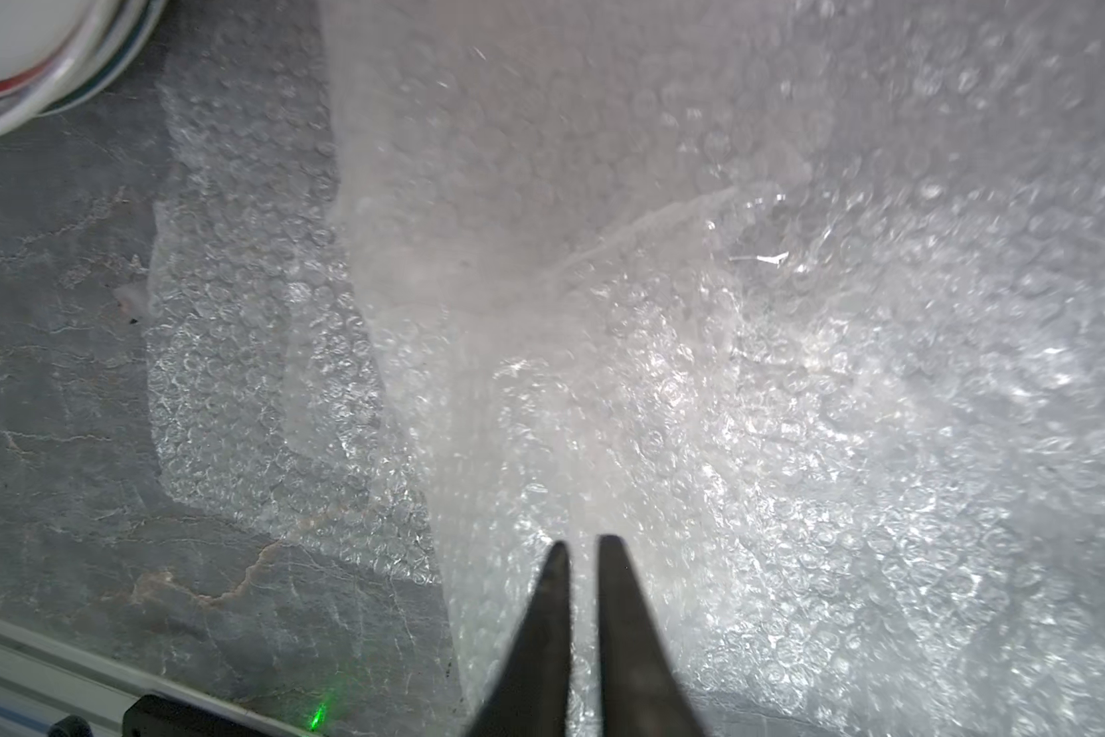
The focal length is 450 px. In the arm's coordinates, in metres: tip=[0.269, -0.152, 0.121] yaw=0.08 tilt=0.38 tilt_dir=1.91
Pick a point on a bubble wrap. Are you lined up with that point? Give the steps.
Bubble wrap: pixel (277, 444)
Spot straight below the gripper: (607, 421)
Error right in the picture ≈ -0.167 m
Error up in the picture ≈ -0.017 m
Picture right, in the arm's axes = (cos(yaw), sin(yaw)) = (cos(0.08), sin(0.08)) = (0.997, 0.080)
Picture up, in the arm's axes = (-sin(yaw), cos(yaw)) = (-0.080, 0.997)
Move = error right × picture right + error up × picture up = -0.167 × (0.997, 0.080) + (-0.017) × (-0.080, 0.997) = (-0.165, -0.030) m
Goal = tip + move = (0.269, -0.152) + (-0.165, -0.030) = (0.104, -0.182) m
Distance to move = √((-0.165)² + (-0.030)²) = 0.168 m
Lined up (within 0.02 m)? 0.168 ≥ 0.02, so no
